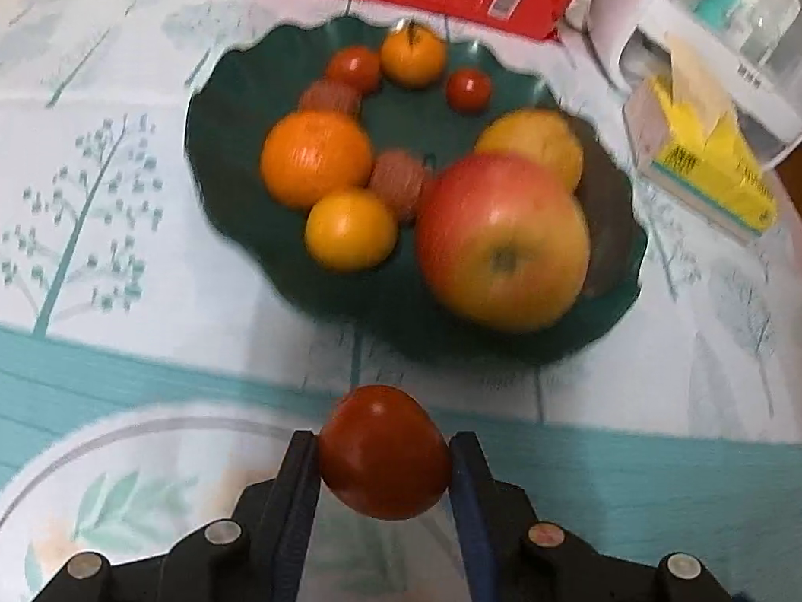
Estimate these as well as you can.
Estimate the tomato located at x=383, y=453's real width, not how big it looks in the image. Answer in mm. Around 35 millimetres
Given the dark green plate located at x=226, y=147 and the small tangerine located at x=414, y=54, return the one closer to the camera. The dark green plate
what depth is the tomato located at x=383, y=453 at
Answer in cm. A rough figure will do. Around 11 centimetres
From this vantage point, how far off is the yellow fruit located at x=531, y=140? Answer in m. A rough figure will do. Around 0.19 metres
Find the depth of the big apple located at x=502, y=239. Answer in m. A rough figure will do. Around 0.15 metres
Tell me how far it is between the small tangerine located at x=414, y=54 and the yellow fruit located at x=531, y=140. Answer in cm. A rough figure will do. Around 10 centimetres
